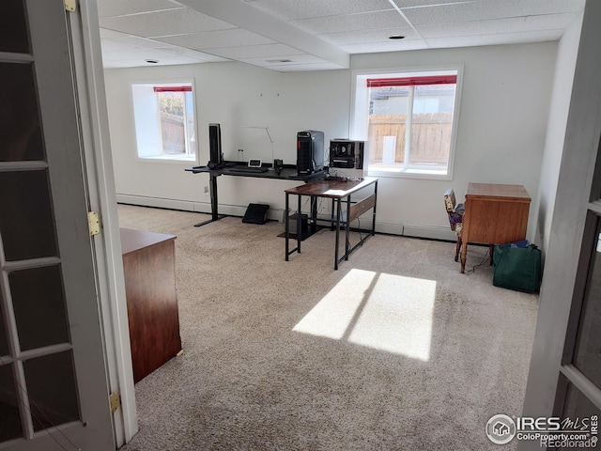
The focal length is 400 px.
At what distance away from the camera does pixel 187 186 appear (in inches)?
256

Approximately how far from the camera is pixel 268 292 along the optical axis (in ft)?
11.6

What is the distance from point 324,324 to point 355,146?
8.65 feet

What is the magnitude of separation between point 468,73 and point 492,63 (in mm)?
265

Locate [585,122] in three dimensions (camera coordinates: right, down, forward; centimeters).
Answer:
(67, -24, 94)

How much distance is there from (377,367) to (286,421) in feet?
2.38

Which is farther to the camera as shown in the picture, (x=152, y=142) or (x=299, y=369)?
(x=152, y=142)

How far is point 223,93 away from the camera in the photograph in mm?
5922

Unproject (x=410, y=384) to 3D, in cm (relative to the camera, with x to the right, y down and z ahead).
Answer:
(64, 92, 231)

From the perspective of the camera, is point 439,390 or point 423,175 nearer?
point 439,390

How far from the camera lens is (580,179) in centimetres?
96

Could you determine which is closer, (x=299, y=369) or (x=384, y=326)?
(x=299, y=369)

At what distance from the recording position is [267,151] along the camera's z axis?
232 inches

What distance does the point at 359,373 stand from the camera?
2416 millimetres

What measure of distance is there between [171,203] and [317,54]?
370 cm

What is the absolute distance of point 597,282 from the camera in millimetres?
956

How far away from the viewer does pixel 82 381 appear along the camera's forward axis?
1.63m

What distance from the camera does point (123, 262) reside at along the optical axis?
2014 mm

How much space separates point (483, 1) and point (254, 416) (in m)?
3.18

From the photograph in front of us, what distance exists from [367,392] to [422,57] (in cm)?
403

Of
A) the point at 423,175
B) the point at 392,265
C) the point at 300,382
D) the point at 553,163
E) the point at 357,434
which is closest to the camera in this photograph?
the point at 357,434

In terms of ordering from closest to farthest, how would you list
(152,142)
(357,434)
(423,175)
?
1. (357,434)
2. (423,175)
3. (152,142)

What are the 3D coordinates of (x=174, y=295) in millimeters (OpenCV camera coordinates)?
(-785, 435, 2477)
